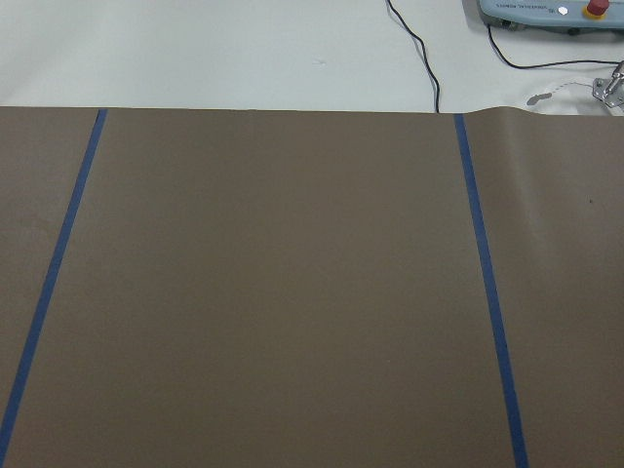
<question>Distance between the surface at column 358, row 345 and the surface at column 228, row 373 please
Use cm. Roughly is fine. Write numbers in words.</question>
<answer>eleven centimetres</answer>
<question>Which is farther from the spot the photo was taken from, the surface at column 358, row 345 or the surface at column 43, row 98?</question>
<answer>the surface at column 43, row 98</answer>
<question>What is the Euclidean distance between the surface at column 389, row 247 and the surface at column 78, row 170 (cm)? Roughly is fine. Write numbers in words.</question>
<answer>thirty-three centimetres</answer>
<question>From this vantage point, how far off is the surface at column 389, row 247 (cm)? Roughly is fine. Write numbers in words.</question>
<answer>forty-three centimetres</answer>
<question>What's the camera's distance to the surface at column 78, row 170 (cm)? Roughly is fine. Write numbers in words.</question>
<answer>forty-seven centimetres</answer>
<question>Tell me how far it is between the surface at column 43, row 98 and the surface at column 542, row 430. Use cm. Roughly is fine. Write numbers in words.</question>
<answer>seventy-three centimetres</answer>
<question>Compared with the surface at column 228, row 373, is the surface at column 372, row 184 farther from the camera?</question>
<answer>yep</answer>
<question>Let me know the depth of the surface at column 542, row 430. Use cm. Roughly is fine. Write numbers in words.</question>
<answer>thirty-six centimetres</answer>
